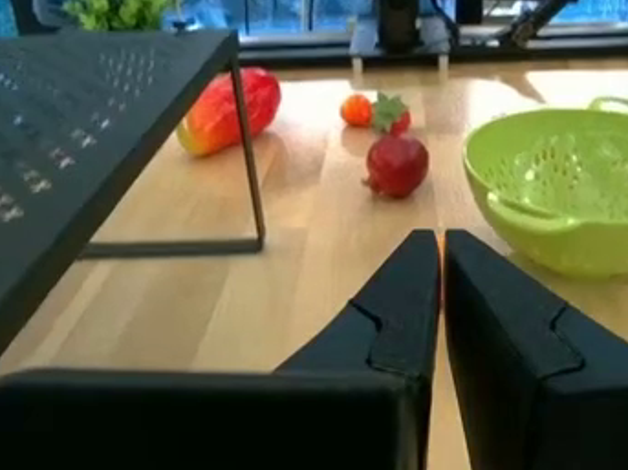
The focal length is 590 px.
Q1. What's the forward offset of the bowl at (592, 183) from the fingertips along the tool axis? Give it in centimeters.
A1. 26.4

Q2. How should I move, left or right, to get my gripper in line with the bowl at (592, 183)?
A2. right

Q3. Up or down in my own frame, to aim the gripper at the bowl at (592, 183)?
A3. down

